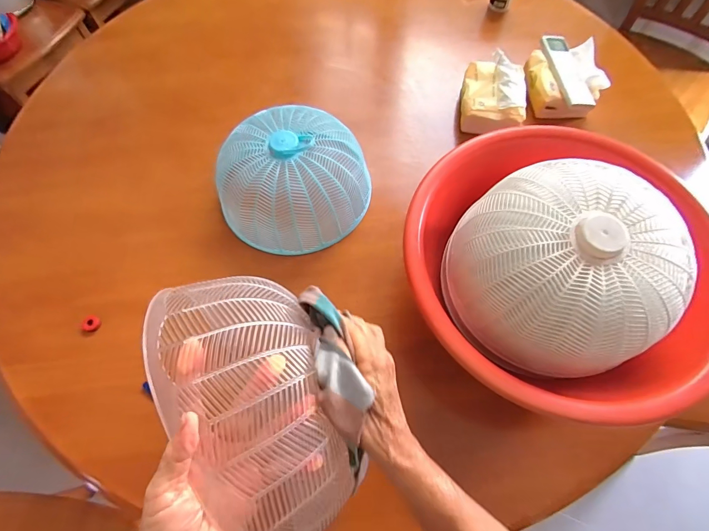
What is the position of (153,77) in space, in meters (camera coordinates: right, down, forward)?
(-0.384, -0.361, 0.721)

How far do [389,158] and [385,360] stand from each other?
0.442m

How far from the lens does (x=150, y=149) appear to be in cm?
67.4

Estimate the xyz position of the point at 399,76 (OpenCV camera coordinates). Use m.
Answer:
(0.089, -0.372, 0.742)

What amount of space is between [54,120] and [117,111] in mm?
111

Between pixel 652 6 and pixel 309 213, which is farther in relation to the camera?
pixel 652 6

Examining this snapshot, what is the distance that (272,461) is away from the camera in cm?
27.2

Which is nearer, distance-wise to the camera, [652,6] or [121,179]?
[121,179]

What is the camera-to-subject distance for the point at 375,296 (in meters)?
0.549

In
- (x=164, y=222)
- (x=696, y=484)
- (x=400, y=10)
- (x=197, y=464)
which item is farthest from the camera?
(x=696, y=484)

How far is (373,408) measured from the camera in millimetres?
288

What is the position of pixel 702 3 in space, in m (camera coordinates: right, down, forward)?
(1.001, -0.756, 1.084)

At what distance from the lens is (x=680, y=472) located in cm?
117.3

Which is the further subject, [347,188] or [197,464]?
[347,188]

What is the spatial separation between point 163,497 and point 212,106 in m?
0.651

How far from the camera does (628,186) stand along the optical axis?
1.225 feet

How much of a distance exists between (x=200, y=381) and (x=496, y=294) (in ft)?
0.929

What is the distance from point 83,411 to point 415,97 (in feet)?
2.405

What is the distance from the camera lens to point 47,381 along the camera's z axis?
49.9 centimetres

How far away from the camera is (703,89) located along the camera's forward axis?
1059 mm

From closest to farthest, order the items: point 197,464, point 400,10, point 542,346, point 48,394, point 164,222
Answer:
1. point 197,464
2. point 542,346
3. point 48,394
4. point 164,222
5. point 400,10

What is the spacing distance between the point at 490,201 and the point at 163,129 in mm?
591

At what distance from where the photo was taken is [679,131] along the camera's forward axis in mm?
627
